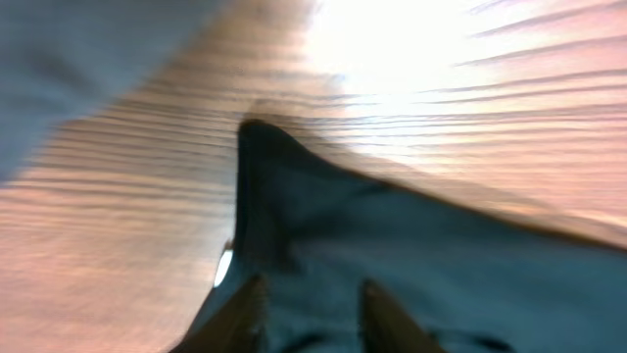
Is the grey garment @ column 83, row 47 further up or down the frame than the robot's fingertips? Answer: The grey garment @ column 83, row 47 is further up in the frame.
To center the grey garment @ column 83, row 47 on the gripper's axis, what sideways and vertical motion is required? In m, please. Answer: Aligning the claw with the grey garment @ column 83, row 47 in the gripper's own frame takes 0.11 m left and 0.06 m up.
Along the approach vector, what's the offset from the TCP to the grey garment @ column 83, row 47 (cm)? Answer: Around 9 cm to go.
